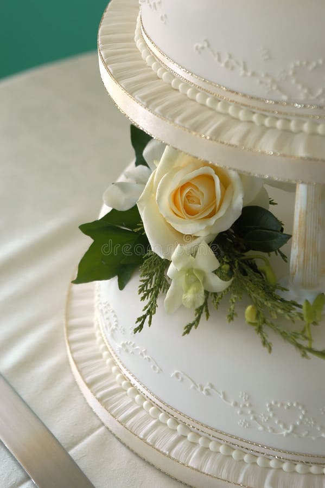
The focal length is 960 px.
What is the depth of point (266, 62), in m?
0.515
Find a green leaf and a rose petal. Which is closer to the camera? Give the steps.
Green leaf: pixel (111, 255), depth ≈ 67.8 cm
Rose petal: pixel (157, 224), depth ≈ 61.3 cm
Comparison: 61.3 < 67.8
Answer: rose petal
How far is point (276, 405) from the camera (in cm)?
61.3
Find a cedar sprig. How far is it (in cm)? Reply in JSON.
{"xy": [151, 286], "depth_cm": 64.1}
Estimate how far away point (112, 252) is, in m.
0.678
